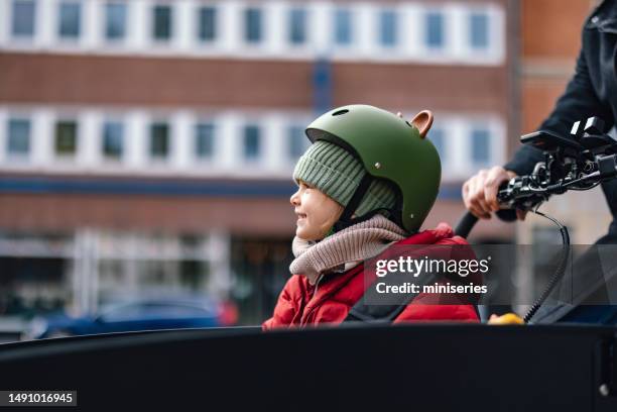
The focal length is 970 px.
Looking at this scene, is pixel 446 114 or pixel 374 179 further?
pixel 446 114

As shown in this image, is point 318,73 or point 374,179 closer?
point 374,179

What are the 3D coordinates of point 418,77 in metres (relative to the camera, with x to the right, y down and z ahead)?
(3.09, -3.60, 27.08)

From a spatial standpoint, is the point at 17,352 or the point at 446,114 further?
the point at 446,114

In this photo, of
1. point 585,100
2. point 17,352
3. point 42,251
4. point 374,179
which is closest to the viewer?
point 17,352

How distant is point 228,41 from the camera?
27.1 metres

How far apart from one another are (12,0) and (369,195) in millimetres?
26658

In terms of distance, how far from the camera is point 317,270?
2262 millimetres

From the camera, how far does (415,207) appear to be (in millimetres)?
2318

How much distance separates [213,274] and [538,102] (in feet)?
33.3

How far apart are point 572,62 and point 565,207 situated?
22.5 m

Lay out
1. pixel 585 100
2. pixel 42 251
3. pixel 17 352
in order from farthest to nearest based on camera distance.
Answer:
1. pixel 42 251
2. pixel 585 100
3. pixel 17 352

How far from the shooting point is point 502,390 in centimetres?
143

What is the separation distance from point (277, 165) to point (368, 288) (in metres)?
24.8

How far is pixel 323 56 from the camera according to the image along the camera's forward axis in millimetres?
27031

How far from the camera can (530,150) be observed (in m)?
2.73

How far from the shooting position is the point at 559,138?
6.69 ft

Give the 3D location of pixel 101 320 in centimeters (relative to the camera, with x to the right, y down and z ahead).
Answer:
(-397, 219, 1852)

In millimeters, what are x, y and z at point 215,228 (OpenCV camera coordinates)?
(-2542, 618, 26328)

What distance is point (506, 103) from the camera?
2691cm

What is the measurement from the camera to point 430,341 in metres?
1.41

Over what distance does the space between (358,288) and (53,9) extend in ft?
86.8

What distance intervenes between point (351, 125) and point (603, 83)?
73cm
